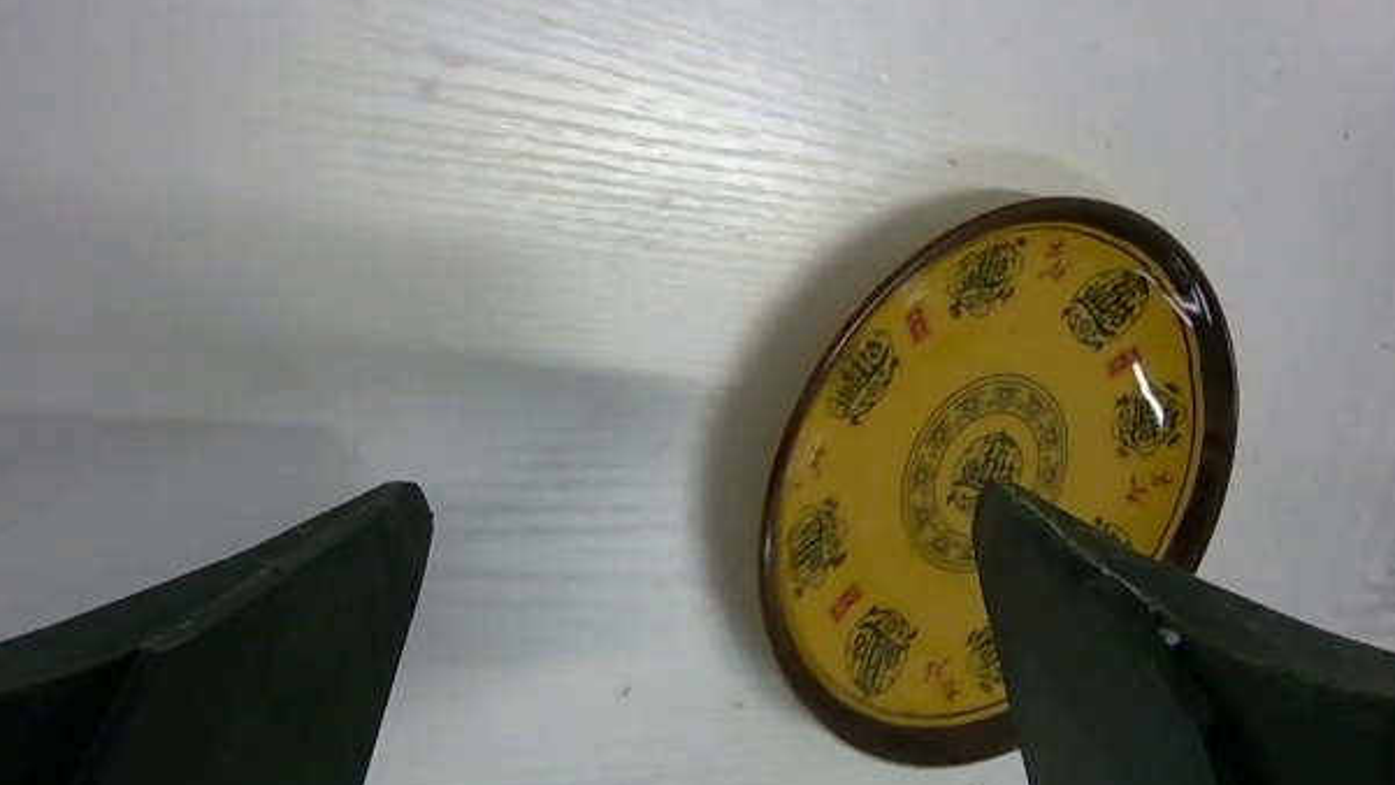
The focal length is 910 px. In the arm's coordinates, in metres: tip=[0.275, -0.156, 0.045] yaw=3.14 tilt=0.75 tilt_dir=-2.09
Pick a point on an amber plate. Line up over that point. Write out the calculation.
Amber plate: pixel (957, 393)
Where the gripper would land: (612, 434)
Offset right in the picture ~ 0.085 m
Offset up in the picture ~ 0.000 m
Picture right, in the arm's axes = (cos(yaw), sin(yaw)) = (cos(3.14), sin(3.14)) = (-1.000, 0.002)
Picture up, in the arm's axes = (-sin(yaw), cos(yaw)) = (-0.002, -1.000)
Move = offset right * picture right + offset up * picture up = 0.085 * (-1.000, 0.002) + 0.000 * (-0.002, -1.000) = (-0.085, 0.000) m
Goal = tip + move = (0.275, -0.156) + (-0.085, 0.000) = (0.190, -0.156) m
Distance to move = sqrt((-0.085)**2 + 0.000**2) = 0.085 m
Lined up to begin with (within 0.02 m)? 0.085 >= 0.02, so no
